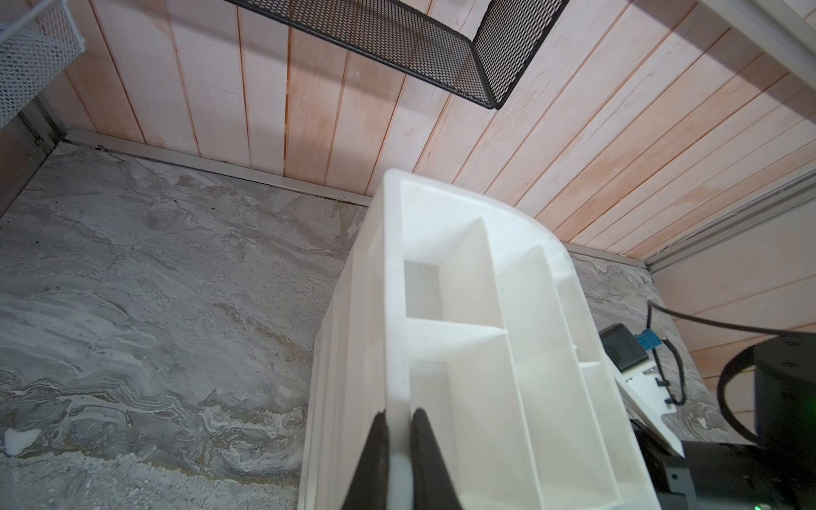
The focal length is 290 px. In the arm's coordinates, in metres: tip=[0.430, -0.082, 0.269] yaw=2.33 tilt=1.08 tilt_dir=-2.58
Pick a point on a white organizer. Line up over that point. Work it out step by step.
White organizer: pixel (457, 330)
Going straight down, the gripper lands at: (316, 447)
Offset right in the picture ≈ 0.042 m
Offset up in the picture ≈ 0.044 m
Picture right, in the arm's axes = (cos(yaw), sin(yaw)) = (cos(2.33), sin(2.33)) = (-0.688, 0.725)
Picture up, in the arm's axes = (-sin(yaw), cos(yaw)) = (-0.725, -0.688)
Move = offset right · picture right + offset up · picture up = 0.042 · (-0.688, 0.725) + 0.044 · (-0.725, -0.688) = (-0.061, 0.000) m
Target = tip + move = (0.430, -0.082) + (-0.061, 0.000) = (0.369, -0.082) m
Distance to move = √((-0.061)² + 0.000²) = 0.061 m
Already lined up (within 0.02 m)? 0.061 ≥ 0.02, so no
